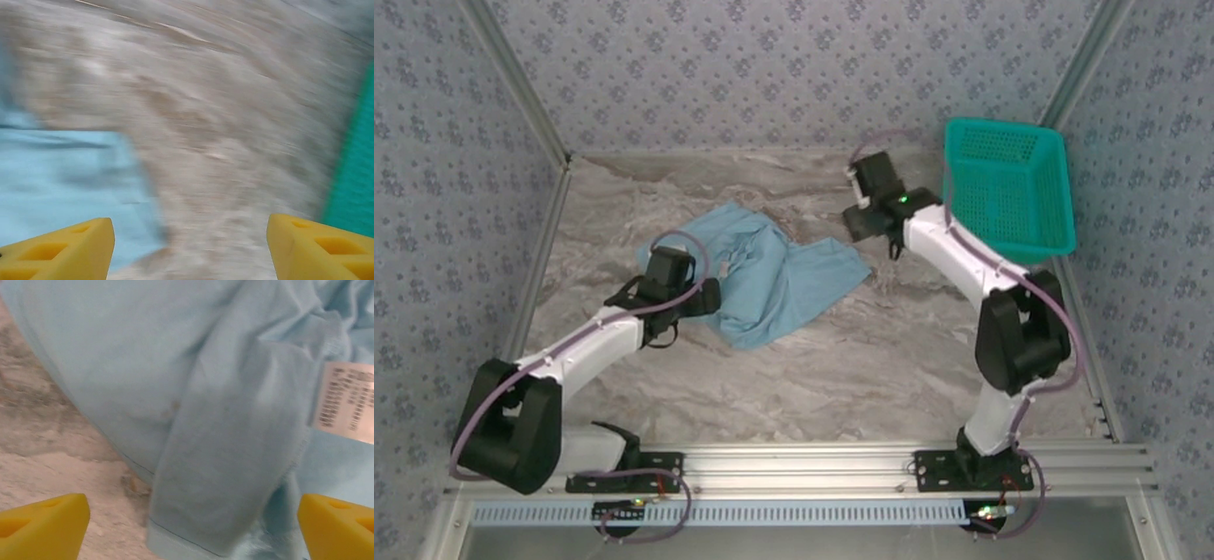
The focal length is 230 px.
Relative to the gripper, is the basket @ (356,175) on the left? no
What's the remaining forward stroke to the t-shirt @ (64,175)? 109 millimeters
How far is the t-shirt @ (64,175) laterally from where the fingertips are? 116 millimeters left
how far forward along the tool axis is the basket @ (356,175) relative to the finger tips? 139 millimeters
